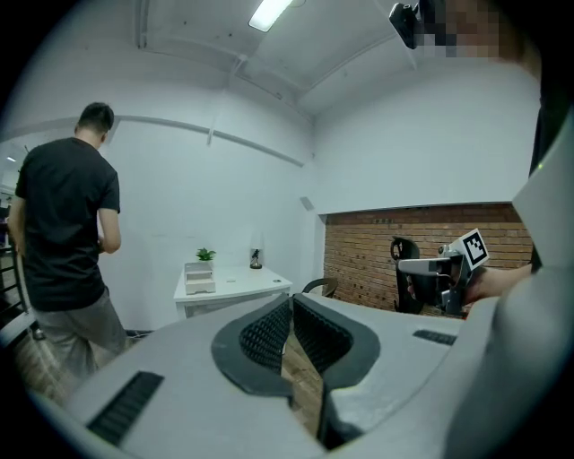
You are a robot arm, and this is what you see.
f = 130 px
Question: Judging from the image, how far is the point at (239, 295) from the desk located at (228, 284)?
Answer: Approximately 0.16 m

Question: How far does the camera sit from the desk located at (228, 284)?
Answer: Approximately 0.88 m

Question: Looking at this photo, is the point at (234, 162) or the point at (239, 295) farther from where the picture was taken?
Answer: The point at (234, 162)

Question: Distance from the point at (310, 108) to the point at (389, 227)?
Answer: Approximately 2.21 m

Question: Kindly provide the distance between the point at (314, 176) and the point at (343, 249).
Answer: Approximately 1.15 m

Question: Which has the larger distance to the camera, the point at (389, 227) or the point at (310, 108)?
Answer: The point at (310, 108)

